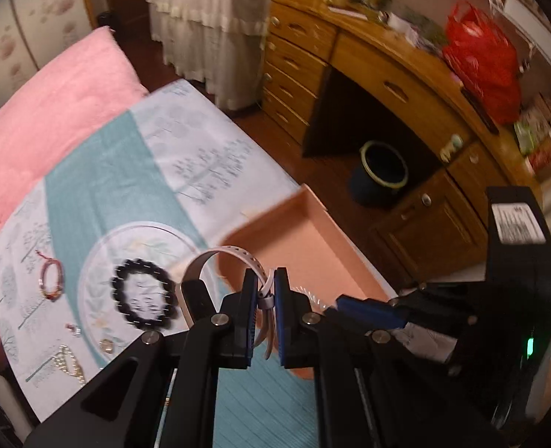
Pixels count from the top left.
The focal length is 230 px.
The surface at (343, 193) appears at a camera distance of 1.095 m.
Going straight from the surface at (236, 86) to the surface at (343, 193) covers 0.771 m.
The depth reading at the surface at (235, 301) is 0.099 m.
